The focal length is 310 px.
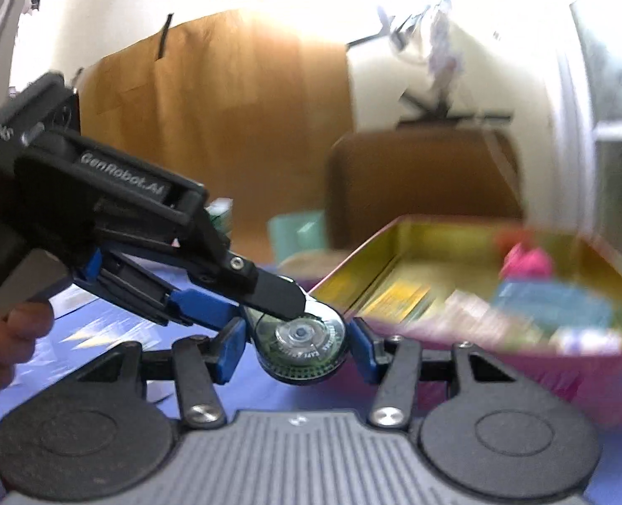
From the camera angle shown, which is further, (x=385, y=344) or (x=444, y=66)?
(x=444, y=66)

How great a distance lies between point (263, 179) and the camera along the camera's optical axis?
23.11 inches

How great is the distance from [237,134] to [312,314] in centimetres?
52.2

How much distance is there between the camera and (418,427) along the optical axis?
56 mm

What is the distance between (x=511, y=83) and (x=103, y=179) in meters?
0.66

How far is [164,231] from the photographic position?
9.6 centimetres

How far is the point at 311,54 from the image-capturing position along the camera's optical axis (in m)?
0.50

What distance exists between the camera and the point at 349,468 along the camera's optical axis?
0.04 meters

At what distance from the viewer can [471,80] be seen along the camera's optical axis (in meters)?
0.46

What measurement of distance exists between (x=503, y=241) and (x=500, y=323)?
0.23m

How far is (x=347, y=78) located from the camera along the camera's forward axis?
50.1 centimetres

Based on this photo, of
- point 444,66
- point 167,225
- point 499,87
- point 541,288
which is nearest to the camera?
point 167,225

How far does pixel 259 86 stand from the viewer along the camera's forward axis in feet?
1.74

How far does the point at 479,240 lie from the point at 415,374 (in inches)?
16.12

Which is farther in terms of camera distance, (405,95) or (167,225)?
(405,95)

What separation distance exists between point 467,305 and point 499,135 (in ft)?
1.29

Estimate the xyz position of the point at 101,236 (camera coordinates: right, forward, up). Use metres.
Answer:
(-0.081, 0.101, 0.006)

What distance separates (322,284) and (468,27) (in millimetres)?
580

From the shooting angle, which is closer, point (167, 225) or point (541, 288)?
point (167, 225)

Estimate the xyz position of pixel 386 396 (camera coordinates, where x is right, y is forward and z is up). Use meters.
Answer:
(0.018, 0.065, -0.033)

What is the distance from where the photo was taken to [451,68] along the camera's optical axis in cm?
40.8

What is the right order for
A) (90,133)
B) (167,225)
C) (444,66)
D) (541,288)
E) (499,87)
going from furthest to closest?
(90,133) → (499,87) → (444,66) → (541,288) → (167,225)

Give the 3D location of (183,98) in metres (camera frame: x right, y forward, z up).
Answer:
(-0.265, 0.562, 0.327)
